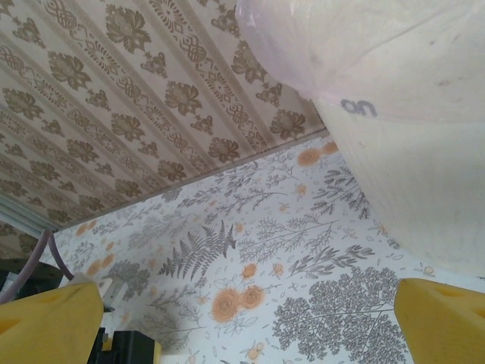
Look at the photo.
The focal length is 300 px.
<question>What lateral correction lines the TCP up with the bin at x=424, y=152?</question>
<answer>Roughly 10.2 cm right for the bin at x=424, y=152.</answer>
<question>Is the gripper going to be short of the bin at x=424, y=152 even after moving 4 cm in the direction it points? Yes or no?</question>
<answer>yes</answer>
